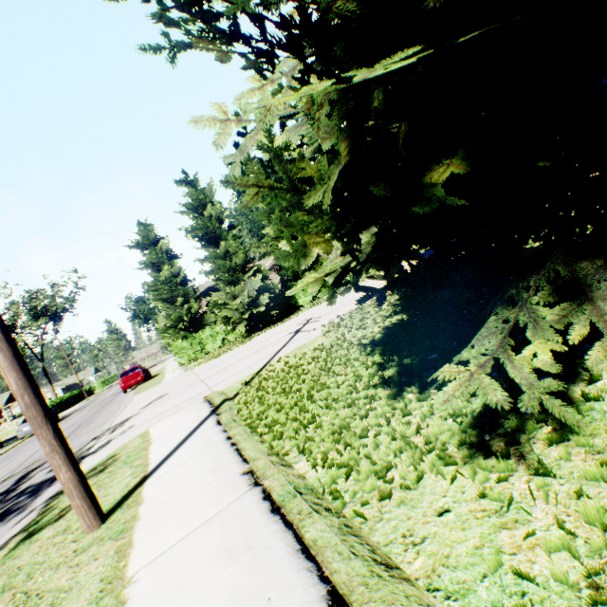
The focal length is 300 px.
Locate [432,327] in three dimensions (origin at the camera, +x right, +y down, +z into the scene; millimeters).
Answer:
(2157, 406, 5094)

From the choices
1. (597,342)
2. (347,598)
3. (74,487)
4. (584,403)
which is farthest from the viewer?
(74,487)

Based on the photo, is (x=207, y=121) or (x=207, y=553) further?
(x=207, y=121)

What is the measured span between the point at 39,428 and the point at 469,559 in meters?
4.08

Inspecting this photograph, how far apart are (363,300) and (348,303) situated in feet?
37.4

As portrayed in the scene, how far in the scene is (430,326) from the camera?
5.12 m

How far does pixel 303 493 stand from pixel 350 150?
2.45m

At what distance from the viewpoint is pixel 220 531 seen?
2.39 metres

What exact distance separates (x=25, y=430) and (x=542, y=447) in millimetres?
32778

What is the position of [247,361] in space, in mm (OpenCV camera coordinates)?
(-2026, 2095, 10898)

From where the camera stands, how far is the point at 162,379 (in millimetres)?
18500

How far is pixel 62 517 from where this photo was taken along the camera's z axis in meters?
4.17

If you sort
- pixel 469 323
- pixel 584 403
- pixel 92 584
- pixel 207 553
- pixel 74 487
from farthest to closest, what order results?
pixel 469 323 > pixel 74 487 > pixel 92 584 > pixel 207 553 > pixel 584 403

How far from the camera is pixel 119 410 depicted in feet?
45.9

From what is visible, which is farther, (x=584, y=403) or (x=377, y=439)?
(x=377, y=439)

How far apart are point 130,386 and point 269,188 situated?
25056 mm

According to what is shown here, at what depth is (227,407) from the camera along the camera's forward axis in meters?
5.80

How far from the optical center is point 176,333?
24.6 m

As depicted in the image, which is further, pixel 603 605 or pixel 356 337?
pixel 356 337

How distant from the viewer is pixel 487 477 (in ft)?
6.13

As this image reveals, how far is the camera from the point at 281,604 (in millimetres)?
1597

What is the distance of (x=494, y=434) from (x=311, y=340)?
23.0 ft

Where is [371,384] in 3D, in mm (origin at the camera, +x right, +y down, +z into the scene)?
(861, 1030, 3855)
